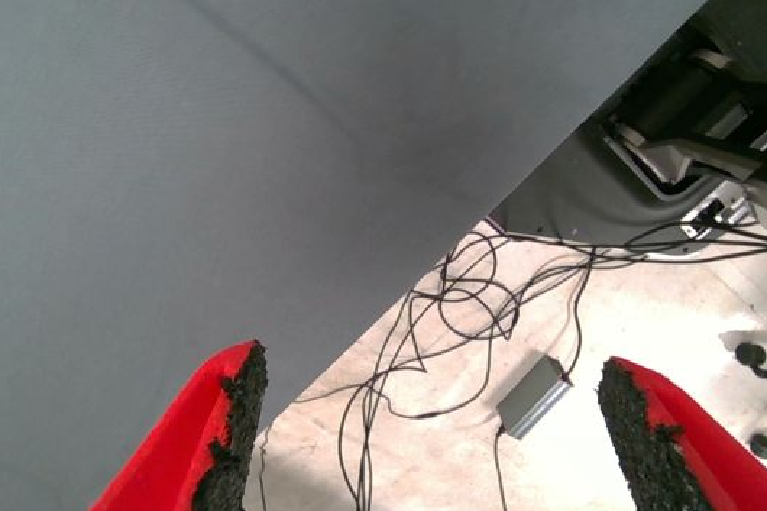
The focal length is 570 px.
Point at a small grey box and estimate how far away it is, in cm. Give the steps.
Position in the image: (536, 398)
Edges: (503, 430), (561, 366)
Span in pixels = √((561 - 503)² + (430 - 366)²) = 86 px
Physical span ≈ 23.1 cm
Depth = focal length · physical span / span in pixels = 570 · 23.1 / 86 = 153.1 cm
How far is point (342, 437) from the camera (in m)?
1.494
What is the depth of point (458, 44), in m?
0.218
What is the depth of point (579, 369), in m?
1.490
